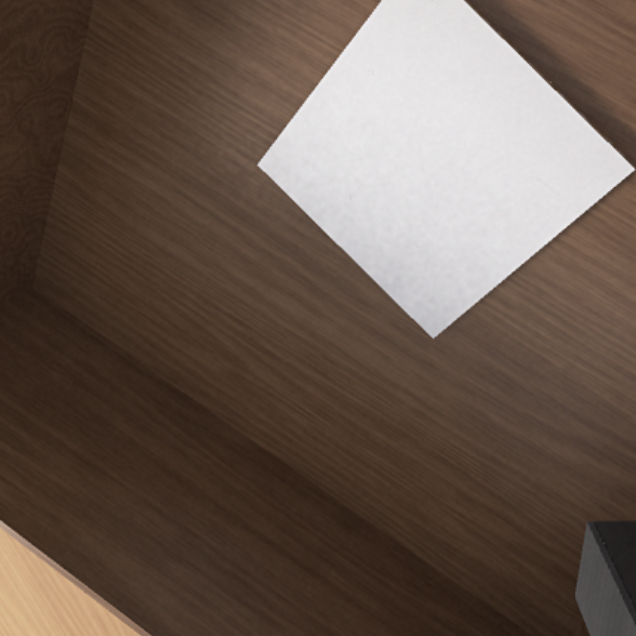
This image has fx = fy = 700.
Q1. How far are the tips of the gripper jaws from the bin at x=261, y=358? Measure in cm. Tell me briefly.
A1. The separation between the fingertips and the bin at x=261, y=358 measures 11.5 cm.

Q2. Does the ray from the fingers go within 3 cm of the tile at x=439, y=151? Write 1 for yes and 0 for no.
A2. 0

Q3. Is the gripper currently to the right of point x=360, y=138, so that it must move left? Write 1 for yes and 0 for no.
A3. 0

